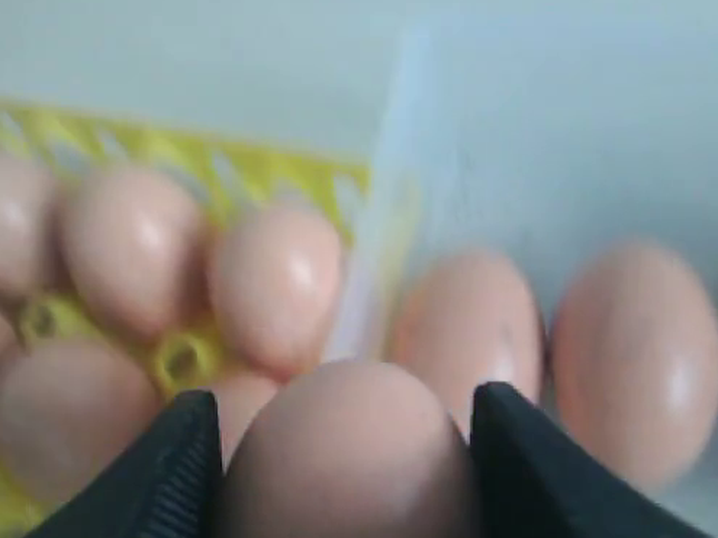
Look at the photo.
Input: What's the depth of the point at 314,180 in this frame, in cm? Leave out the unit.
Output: 23.0
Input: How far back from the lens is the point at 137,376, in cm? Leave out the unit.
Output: 18.9
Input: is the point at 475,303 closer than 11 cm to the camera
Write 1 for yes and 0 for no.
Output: 0
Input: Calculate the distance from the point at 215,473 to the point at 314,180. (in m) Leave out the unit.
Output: 0.133
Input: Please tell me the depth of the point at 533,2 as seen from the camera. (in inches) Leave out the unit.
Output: 10.4
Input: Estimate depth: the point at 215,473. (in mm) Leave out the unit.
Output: 112
